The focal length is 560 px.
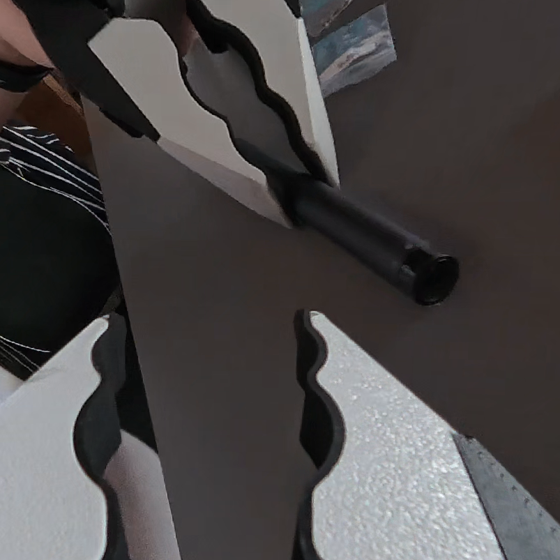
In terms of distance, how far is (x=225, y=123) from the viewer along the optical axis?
22.2 centimetres

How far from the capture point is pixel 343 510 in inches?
3.01

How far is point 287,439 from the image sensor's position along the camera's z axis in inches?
6.98

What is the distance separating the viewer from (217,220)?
0.285m

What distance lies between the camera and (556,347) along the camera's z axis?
0.503 feet

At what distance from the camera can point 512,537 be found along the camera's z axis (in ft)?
0.245

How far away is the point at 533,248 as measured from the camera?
0.177m

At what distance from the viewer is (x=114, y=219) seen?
356mm

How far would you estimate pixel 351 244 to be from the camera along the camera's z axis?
201mm
